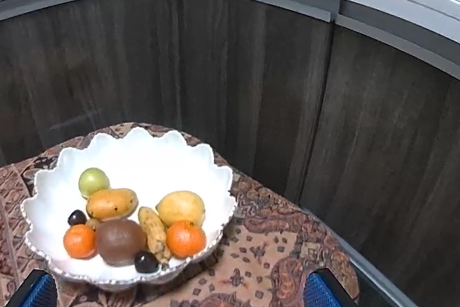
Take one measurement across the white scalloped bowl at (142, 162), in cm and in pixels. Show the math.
Actual size ≈ 26.8 cm
Edges: (28, 224), (229, 193)
Apparent size = √((229 - 28)² + (224 - 193)²) = 203 px
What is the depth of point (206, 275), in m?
0.41
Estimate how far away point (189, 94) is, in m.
0.73
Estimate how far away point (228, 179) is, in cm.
44.5
